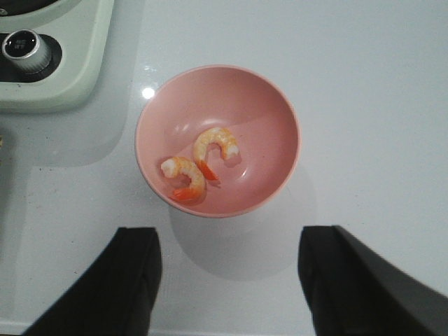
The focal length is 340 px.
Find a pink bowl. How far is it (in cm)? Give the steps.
Pixel: (226, 96)
Edge pixels: (161, 197), (273, 85)
Apparent size = √((273 − 161)² + (197 − 85)²) = 158 px
Actual size ≈ 13.6 cm
Depth = focal length × actual size ÷ apparent size = 340 × 13.6 ÷ 158 = 29.3 cm
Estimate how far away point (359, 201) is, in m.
0.324
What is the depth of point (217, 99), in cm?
32.7
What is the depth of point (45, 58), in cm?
30.2
